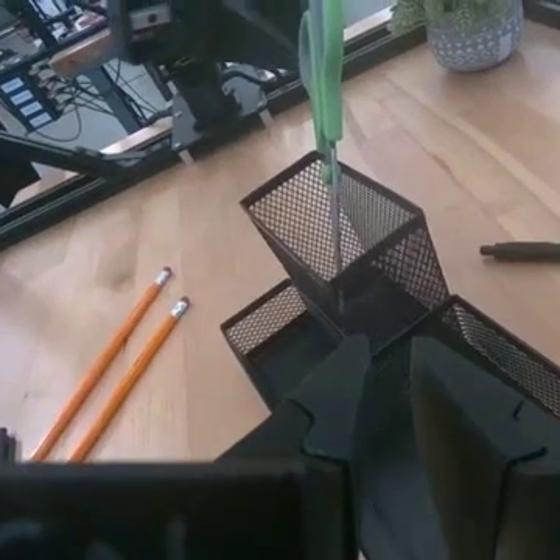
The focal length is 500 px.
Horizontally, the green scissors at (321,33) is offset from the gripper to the left.
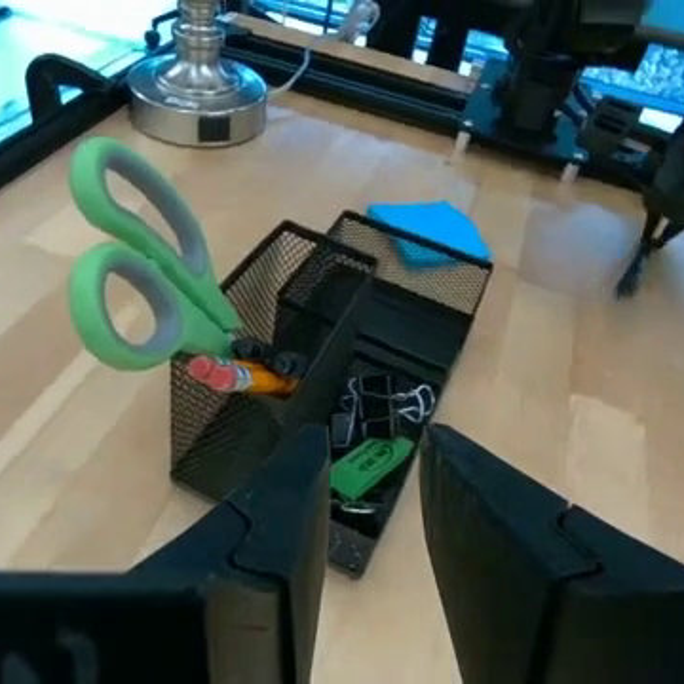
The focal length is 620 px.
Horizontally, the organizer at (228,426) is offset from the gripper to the left.
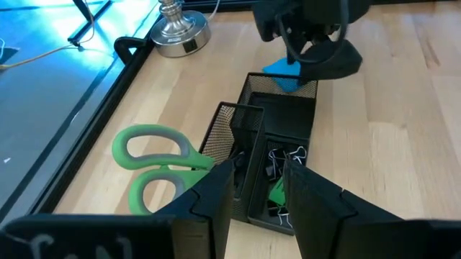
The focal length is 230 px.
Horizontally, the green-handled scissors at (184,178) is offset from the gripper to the left.
